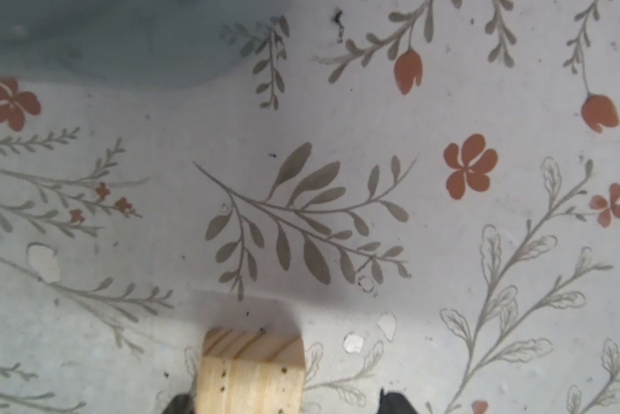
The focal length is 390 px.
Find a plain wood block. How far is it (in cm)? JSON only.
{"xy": [253, 365], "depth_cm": 10.6}
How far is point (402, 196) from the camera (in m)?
0.11
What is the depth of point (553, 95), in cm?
11.0
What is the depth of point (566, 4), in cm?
10.5
